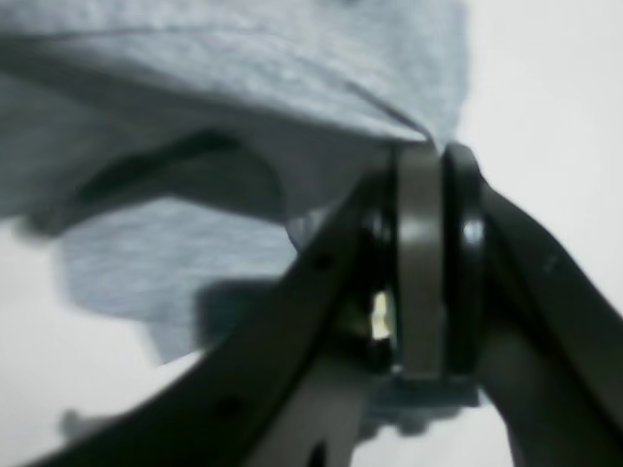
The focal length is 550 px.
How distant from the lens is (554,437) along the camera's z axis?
0.066 meters

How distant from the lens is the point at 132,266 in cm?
22.1

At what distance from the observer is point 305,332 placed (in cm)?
7.2

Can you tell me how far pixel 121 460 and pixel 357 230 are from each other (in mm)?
50

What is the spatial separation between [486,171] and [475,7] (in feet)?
0.286

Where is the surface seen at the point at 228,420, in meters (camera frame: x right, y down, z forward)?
(-0.008, 0.018, 0.058)

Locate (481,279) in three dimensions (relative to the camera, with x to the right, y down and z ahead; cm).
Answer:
(2.8, 0.8, 8.9)

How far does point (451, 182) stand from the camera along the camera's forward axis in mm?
96

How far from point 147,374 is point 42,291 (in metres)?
0.048

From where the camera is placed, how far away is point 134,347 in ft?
0.761

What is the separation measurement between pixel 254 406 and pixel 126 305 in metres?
0.178

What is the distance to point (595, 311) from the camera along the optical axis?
6.7 cm

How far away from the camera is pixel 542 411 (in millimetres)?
71

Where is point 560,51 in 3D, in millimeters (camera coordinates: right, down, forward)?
(144, -106, 295)

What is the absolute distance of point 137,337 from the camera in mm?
230

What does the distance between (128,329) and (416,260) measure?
0.545 feet

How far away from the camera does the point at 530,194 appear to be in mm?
298

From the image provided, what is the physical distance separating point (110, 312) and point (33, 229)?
40 mm

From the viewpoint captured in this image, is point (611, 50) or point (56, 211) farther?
point (611, 50)
